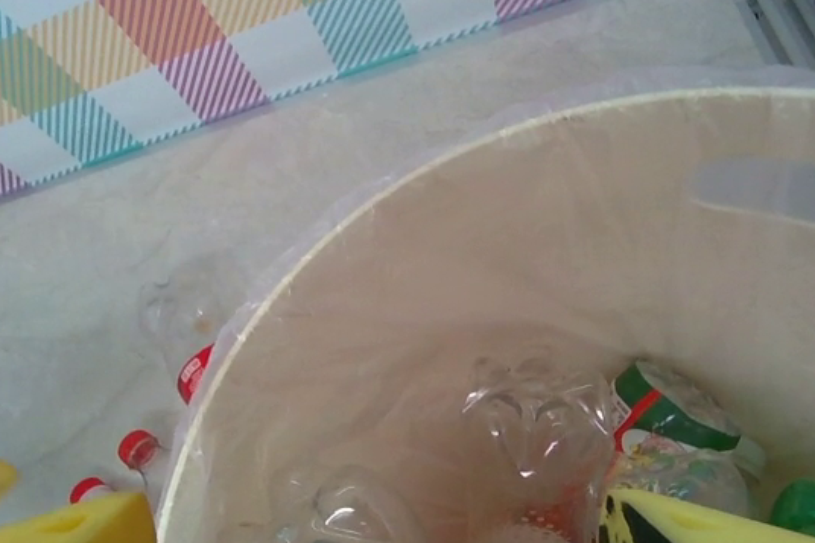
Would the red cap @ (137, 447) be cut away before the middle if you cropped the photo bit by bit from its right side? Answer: No
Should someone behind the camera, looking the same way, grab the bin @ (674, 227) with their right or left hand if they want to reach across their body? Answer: Left
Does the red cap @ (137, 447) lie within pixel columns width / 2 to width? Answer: No
